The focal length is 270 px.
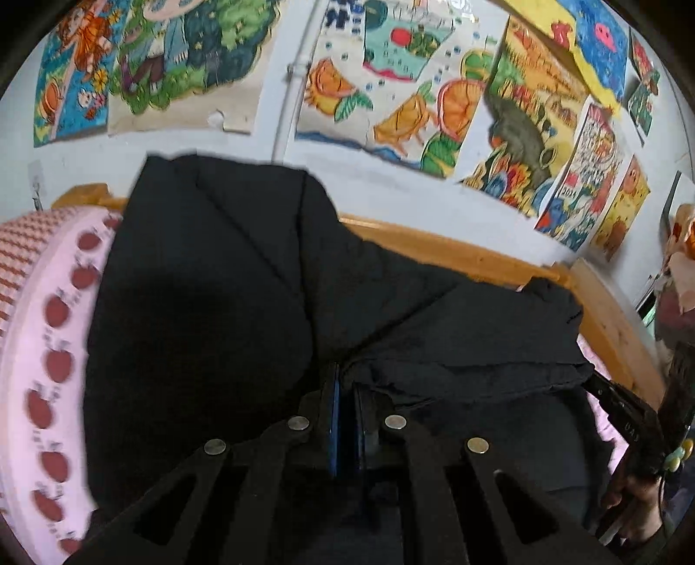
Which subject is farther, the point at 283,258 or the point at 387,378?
the point at 283,258

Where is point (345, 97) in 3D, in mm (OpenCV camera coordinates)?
(3, -273, 281)

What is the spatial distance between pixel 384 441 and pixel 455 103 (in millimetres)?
432

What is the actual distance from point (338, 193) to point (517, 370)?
0.34 meters

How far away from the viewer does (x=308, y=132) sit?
31.3 cm

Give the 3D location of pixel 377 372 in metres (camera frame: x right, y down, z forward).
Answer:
(0.017, 0.034, 0.128)

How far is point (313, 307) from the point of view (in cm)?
14.6

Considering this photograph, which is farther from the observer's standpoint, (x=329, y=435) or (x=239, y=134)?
(x=239, y=134)

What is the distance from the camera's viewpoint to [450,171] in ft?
1.24

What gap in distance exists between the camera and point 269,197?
151 mm

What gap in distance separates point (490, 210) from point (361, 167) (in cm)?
26.5

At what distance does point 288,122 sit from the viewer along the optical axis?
29.8cm

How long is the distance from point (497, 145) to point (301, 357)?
1.500ft

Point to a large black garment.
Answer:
(208, 304)

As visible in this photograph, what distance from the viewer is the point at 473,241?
0.48 meters

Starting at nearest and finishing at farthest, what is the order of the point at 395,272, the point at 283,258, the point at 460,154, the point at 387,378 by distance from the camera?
the point at 387,378 < the point at 283,258 < the point at 395,272 < the point at 460,154

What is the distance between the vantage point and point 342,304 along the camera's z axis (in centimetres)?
15.1

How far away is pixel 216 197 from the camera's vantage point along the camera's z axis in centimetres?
13.5
